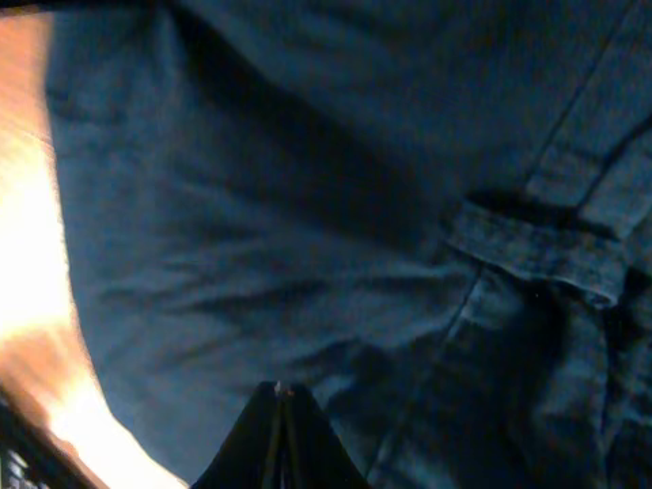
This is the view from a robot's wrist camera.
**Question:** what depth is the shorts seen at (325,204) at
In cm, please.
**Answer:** Looks like 16.4 cm.

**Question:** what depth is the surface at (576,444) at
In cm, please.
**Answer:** Looks like 14.4 cm.

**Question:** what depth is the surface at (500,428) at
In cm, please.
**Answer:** Looks like 15.7 cm.

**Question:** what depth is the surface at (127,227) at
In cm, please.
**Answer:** Looks like 21.6 cm.

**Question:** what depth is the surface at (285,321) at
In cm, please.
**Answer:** Looks like 18.7 cm.

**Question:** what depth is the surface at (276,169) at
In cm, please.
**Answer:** Looks like 16.9 cm.

